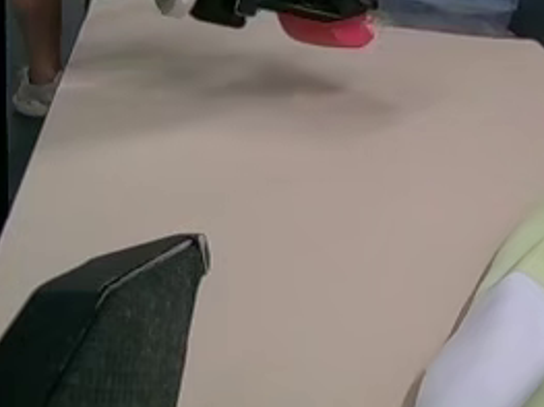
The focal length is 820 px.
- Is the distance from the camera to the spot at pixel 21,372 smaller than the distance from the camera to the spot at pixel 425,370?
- yes
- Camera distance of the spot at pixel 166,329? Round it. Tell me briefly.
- 9 cm from the camera.
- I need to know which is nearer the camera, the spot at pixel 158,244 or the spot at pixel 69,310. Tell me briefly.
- Going with the spot at pixel 69,310.
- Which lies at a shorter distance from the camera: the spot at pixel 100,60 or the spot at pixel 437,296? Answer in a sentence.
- The spot at pixel 437,296 is the nearer one.
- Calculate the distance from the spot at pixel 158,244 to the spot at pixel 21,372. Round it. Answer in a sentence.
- I'd say 3 cm.
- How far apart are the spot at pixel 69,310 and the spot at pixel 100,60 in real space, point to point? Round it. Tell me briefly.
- 46 cm or so.
